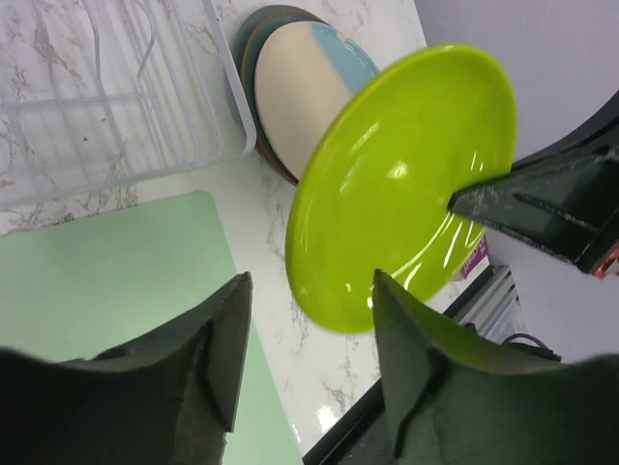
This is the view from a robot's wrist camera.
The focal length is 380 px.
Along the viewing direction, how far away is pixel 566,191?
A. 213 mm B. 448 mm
A. 213 mm
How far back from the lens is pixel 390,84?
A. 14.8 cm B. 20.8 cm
A. 14.8 cm
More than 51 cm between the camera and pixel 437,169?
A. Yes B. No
B. No
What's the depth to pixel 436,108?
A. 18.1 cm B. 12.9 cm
A. 18.1 cm
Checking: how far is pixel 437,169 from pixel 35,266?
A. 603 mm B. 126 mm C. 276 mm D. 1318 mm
C. 276 mm
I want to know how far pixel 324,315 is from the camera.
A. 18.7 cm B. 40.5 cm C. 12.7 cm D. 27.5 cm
A. 18.7 cm
